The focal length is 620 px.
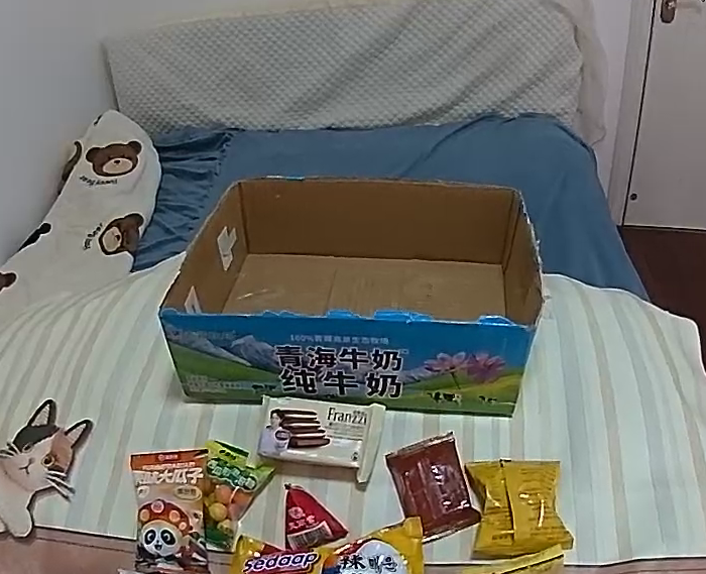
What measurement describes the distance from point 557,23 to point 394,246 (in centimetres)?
142.3

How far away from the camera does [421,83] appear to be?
1931 millimetres

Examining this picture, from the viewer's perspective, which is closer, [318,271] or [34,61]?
[318,271]

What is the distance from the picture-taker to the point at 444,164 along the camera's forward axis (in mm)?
1679

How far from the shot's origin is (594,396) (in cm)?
51.5

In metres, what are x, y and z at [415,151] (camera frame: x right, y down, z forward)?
(0.167, -0.397, 1.779)

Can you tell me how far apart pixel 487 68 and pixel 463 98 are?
128mm

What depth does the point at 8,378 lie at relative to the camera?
23.41 inches

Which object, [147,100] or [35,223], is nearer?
[35,223]

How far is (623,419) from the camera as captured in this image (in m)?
0.491

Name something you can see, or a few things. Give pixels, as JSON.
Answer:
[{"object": "empty open cardboard milk box", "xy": [353, 365]}, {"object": "Franzzi biscuit pack", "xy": [325, 433]}, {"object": "panda packet", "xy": [166, 517]}]

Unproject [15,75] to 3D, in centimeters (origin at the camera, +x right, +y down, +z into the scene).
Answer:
(-97.1, -66.4, 152.9)

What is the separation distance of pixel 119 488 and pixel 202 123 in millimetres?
1779

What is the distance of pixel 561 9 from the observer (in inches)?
68.90

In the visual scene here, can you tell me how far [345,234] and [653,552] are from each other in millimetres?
494

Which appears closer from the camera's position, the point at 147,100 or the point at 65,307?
the point at 65,307

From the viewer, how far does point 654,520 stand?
1.352 feet

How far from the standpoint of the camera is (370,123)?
2.002 meters
